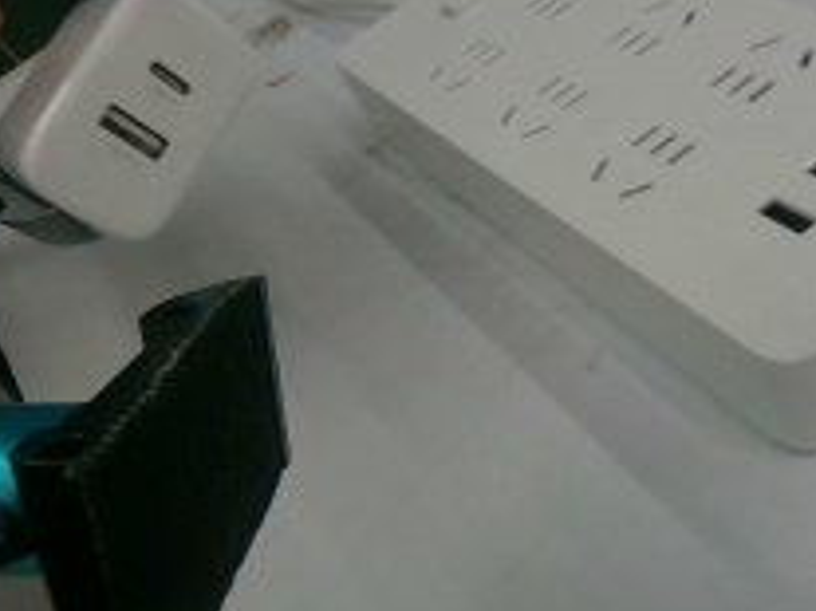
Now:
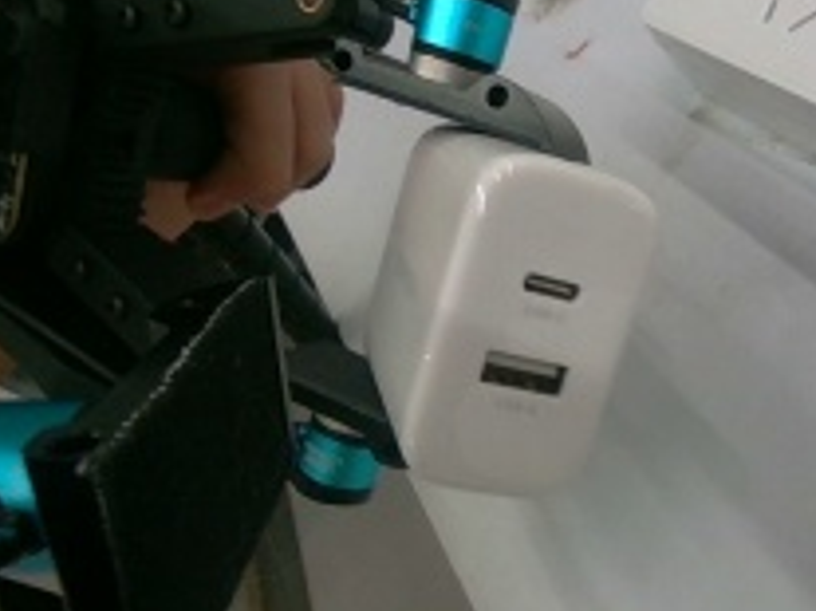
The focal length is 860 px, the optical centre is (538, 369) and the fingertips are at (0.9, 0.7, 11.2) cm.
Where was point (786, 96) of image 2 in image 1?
[435, 138]
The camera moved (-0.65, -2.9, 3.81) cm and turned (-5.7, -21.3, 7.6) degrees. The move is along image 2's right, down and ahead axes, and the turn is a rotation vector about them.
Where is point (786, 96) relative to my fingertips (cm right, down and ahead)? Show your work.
In image 1: (435, 138)
Lens distortion: small
Without the rotation = (435, 138) rotated by (5.7, 21.3, -7.6) degrees = (723, 32)
Disparity in y = 32 - 96 = -64 px
Pixels from centre = 32 - 369 = -337 px
Depth = (focal length * move down - pixels from centre * move ahead) / disparity = (860 * (-2.9) - (-337) * 3.81) / (-64) = (-2494 - (-1283.97)) / (-64) = -1210.03 / (-64) = 18.9 cm
Right of the camera = (x - centre x) * depth / focal length = (786 - 538) * 18.9 / 860 = 5.5 cm
Down from the camera = (y - centre y) * depth / focal length = (96 - 369) * 18.9 / 860 = -6.0 cm
Offset = (right, down, depth) - fingertips = (5.5, -6.0, 18.9) - (0.9, 0.7, 11.2) = (4.6, -6.7, 7.7) cm
Is that point where the fingertips would close? no
